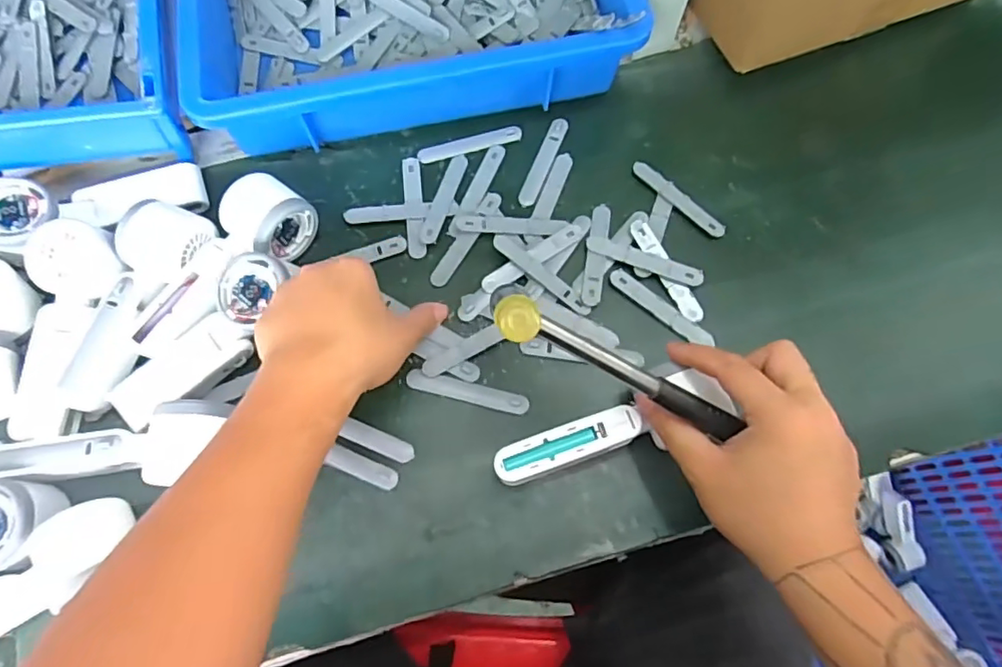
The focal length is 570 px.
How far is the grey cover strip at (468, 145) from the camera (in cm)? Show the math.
Edges: (416, 158), (522, 131)
True size ≈ 9.7 cm
Apparent size = √((522 - 416)² + (158 - 131)²) = 109 px
Distance = focal length × true size / apparent size = 570 × 9.7 / 109 = 50.7 cm
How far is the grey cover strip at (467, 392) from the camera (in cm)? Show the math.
Edges: (406, 376), (528, 408)
True size ≈ 9.7 cm
Apparent size = √((528 - 406)² + (408 - 376)²) = 126 px
Distance = focal length × true size / apparent size = 570 × 9.7 / 126 = 43.9 cm
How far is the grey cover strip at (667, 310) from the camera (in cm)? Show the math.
Edges: (612, 271), (714, 346)
True size ≈ 10.0 cm
Apparent size = √((714 - 612)² + (346 - 271)²) = 127 px
Distance = focal length × true size / apparent size = 570 × 10.0 / 127 = 44.9 cm
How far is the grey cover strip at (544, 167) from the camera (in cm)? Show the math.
Edges: (563, 118), (522, 207)
True size ≈ 8.6 cm
Apparent size = √((563 - 522)² + (207 - 118)²) = 98 px
Distance = focal length × true size / apparent size = 570 × 8.6 / 98 = 50.0 cm
